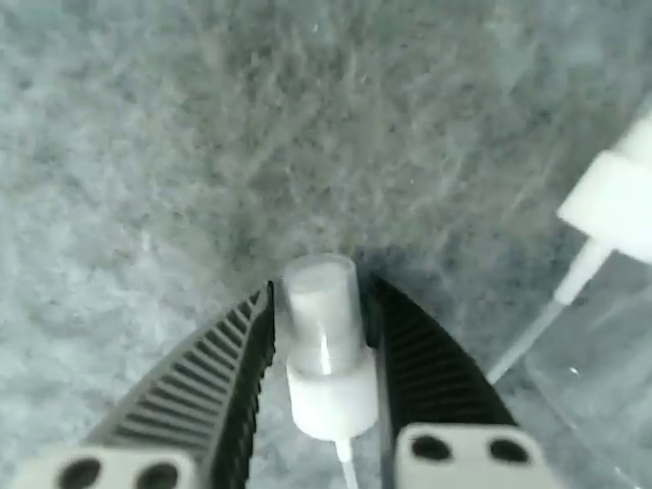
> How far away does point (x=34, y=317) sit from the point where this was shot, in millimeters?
127 millimeters
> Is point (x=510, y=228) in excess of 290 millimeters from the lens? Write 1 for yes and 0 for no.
0
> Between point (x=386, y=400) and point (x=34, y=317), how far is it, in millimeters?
100 millimeters
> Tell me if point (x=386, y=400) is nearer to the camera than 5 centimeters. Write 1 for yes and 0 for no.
0
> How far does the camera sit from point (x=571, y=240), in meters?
0.126 meters
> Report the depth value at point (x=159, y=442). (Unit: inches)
3.1 inches
